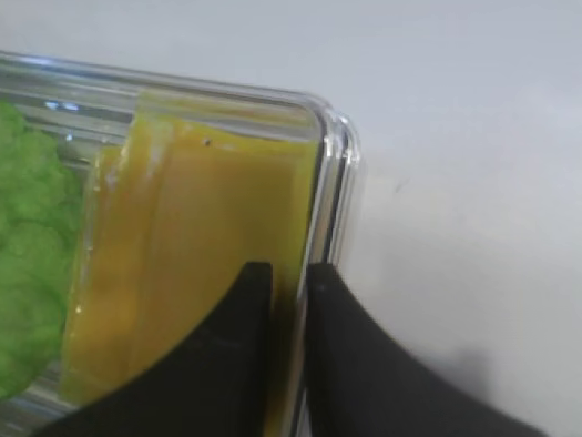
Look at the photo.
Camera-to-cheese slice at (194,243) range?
15.9 centimetres.

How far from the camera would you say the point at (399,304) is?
18.0 centimetres.

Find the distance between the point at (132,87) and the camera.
19.8 centimetres.

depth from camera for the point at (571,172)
16.4 centimetres.

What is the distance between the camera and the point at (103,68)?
20.7 centimetres.

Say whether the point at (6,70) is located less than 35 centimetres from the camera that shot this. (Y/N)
Y.

